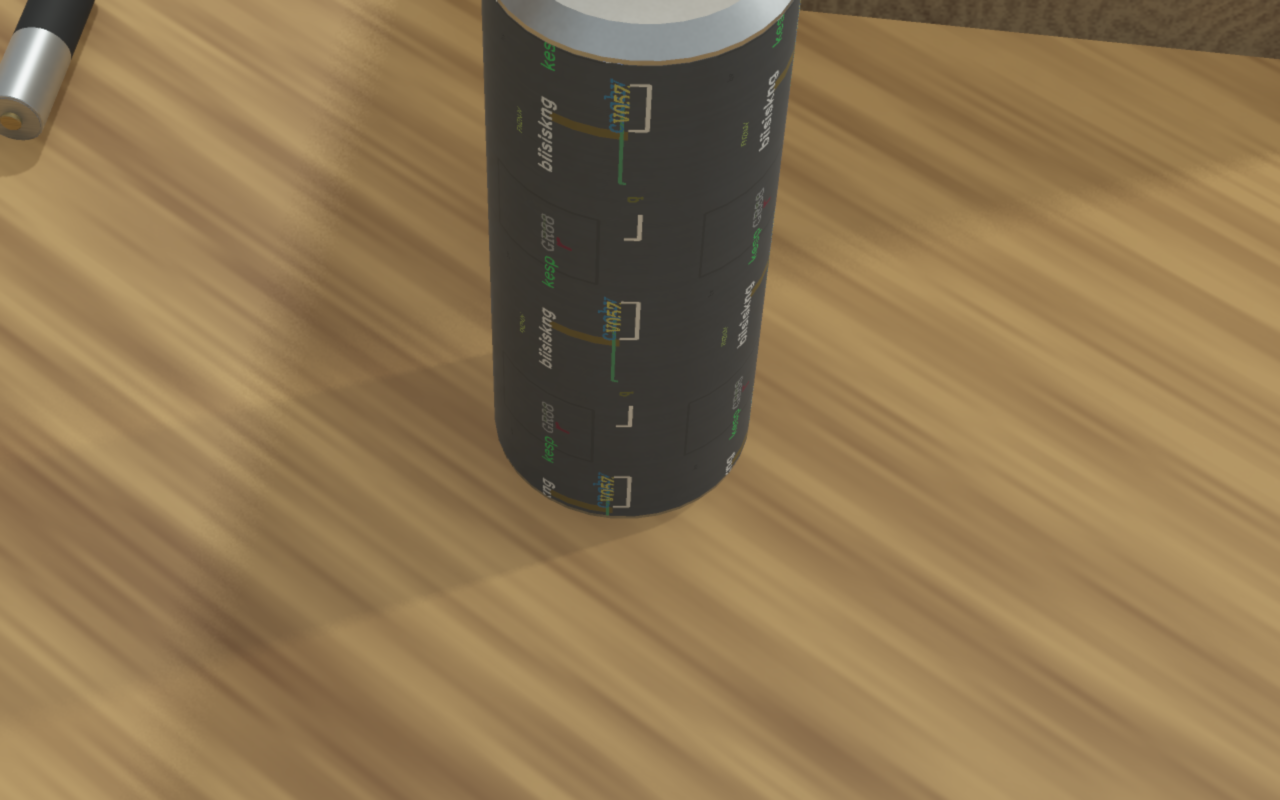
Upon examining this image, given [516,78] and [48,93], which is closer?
[516,78]

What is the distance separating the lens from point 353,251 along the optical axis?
487mm

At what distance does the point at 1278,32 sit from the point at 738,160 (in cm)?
21.7

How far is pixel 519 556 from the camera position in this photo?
439 millimetres

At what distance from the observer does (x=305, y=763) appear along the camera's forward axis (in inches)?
16.11

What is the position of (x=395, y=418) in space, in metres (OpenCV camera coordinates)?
(-0.051, 0.004, 0.459)

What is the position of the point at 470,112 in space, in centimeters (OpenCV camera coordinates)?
(-4.0, -6.8, 51.5)

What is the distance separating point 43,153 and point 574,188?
0.610 feet

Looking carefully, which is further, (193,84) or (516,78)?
(193,84)

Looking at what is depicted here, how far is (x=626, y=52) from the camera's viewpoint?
1.118 feet

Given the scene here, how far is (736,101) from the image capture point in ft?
1.163

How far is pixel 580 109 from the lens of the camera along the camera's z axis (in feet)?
1.153

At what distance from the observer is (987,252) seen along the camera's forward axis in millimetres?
493

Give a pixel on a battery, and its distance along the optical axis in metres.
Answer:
(38, 63), 0.501 metres

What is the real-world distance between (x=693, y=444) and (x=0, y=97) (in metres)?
0.185

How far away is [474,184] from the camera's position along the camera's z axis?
0.501 metres

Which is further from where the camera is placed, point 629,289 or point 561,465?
point 561,465

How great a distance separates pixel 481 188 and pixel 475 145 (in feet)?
0.045
